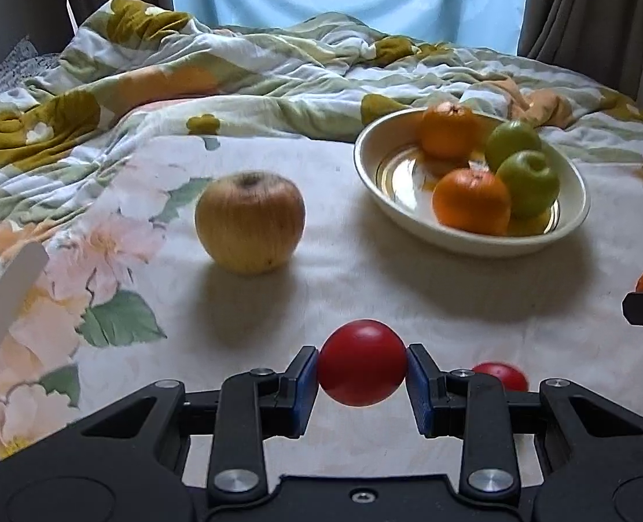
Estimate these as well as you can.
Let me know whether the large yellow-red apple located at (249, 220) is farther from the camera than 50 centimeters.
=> no
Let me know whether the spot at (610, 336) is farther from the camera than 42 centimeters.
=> no
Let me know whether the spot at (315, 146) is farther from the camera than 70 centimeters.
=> no
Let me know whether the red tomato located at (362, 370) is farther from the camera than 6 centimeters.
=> yes
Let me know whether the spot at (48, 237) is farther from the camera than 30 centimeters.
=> yes
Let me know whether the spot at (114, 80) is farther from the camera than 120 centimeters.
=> no
